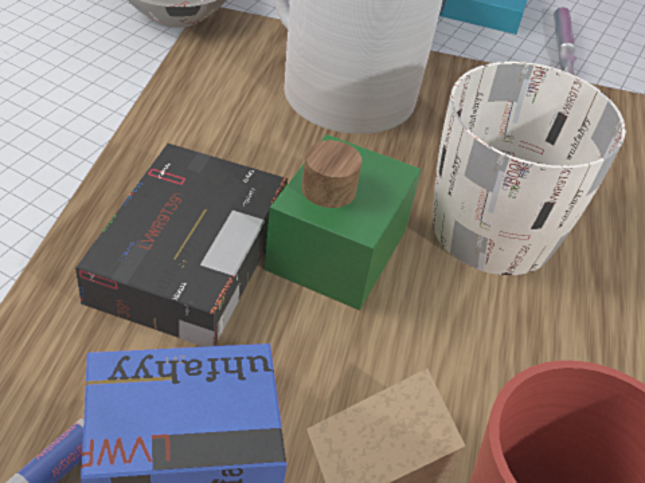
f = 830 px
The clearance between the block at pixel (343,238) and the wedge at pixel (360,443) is 6.0 centimeters.
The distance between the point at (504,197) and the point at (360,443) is 14.0 centimeters.
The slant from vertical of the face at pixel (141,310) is 0°.
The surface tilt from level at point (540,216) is 85°.
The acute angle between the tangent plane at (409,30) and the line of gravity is 0°.
